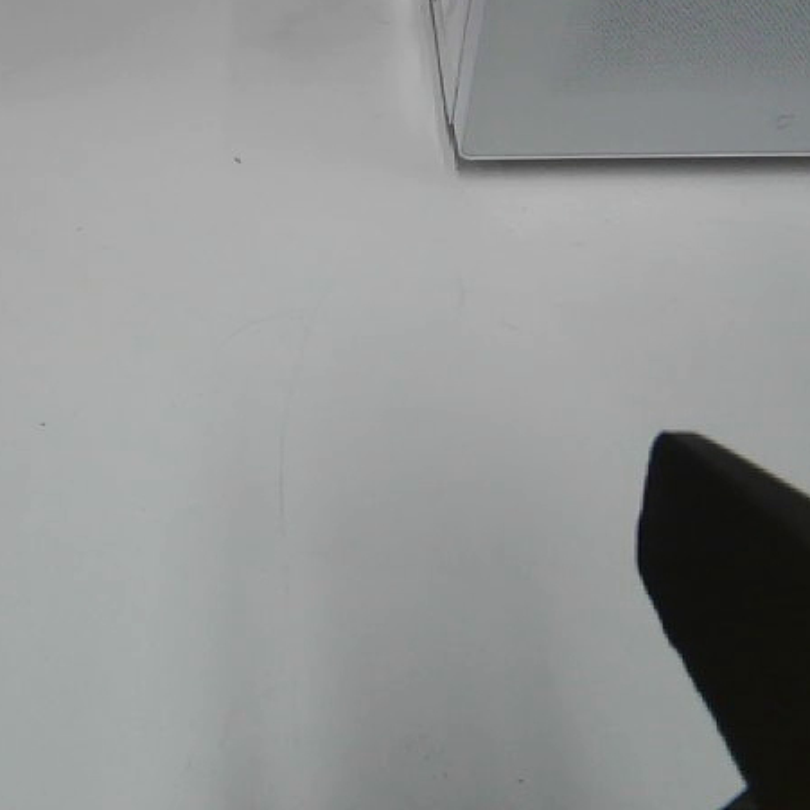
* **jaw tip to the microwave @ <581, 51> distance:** 16 inches
